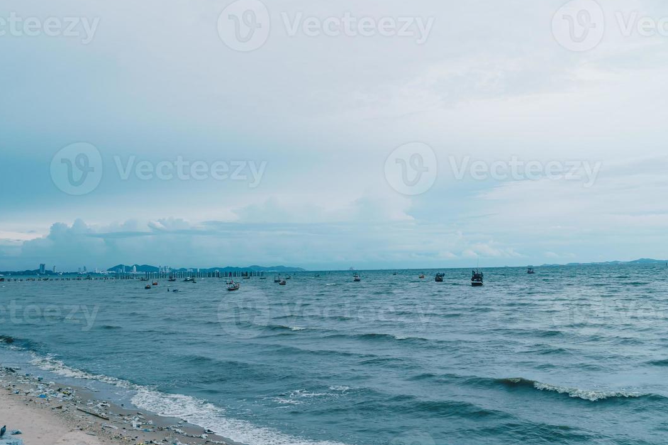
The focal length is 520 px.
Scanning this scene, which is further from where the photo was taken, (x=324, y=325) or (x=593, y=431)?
(x=324, y=325)

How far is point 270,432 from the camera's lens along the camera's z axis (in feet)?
49.3

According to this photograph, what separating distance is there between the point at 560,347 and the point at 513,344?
89.1 inches

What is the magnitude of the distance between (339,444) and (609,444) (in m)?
6.93

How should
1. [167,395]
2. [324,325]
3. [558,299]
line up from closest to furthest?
[167,395] → [324,325] → [558,299]

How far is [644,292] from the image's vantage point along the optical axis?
72.7 meters

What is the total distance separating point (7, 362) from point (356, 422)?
18315 millimetres

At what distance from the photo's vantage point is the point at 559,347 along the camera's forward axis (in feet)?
93.4

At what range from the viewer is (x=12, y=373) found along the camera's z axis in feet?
70.9

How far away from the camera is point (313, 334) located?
34687 millimetres

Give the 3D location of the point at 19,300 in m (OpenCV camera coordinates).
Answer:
(-47.07, 11.67, 75.03)

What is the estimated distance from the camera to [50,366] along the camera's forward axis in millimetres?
23819

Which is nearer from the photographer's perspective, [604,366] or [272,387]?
[272,387]

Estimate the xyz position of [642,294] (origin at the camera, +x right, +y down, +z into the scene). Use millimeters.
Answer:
(37892, 8752, 69320)

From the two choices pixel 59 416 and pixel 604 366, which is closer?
pixel 59 416

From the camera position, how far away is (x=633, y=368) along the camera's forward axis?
931 inches

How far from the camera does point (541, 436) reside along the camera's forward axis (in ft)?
49.7

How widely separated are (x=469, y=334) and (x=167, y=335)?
19688 millimetres

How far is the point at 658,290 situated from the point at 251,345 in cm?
6624

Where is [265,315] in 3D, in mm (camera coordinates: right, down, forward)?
(-6641, 8747, 49745)

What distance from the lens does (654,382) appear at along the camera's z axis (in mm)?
21111

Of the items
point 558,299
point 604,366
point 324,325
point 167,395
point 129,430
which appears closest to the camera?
point 129,430

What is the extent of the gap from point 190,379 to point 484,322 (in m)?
25.4
